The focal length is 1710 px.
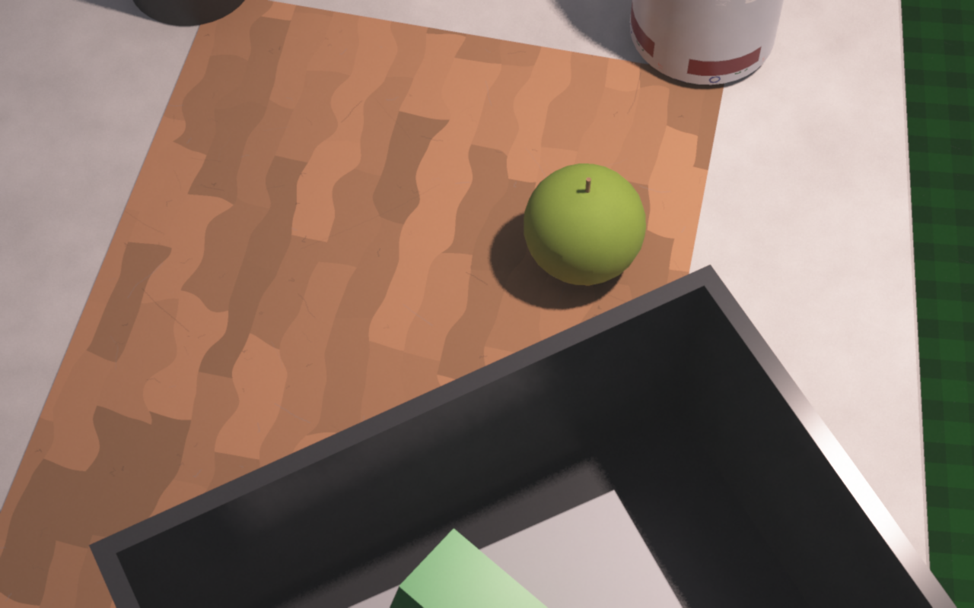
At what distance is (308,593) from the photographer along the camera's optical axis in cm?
81.5

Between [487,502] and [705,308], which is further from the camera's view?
[487,502]

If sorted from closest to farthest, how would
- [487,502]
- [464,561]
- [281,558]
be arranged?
[464,561], [281,558], [487,502]

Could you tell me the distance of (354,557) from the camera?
0.82m

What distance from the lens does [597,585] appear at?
786 mm

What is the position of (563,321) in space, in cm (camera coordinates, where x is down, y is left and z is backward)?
(0.9, -4.0, -90.1)

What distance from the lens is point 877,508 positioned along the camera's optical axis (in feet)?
2.33

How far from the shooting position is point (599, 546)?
0.80 meters

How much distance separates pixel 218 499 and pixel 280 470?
1.12 inches

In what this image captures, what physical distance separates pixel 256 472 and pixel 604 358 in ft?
0.55

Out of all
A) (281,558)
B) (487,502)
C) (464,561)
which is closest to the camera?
(464,561)

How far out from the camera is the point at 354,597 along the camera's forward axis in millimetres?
814

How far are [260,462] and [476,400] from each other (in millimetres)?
156

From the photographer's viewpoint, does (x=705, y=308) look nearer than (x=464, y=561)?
No

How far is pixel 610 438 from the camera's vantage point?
0.85 m

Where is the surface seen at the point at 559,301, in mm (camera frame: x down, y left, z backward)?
(-1, -39, -908)

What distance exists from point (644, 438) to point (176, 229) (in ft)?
0.92

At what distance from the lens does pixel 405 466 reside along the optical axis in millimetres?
767

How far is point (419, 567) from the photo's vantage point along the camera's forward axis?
714 mm

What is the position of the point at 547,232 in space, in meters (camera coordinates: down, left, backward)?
(-0.037, -0.031, -0.875)

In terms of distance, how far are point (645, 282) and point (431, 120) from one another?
0.16 meters

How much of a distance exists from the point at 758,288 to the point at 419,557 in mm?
238

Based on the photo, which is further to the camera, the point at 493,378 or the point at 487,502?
the point at 487,502
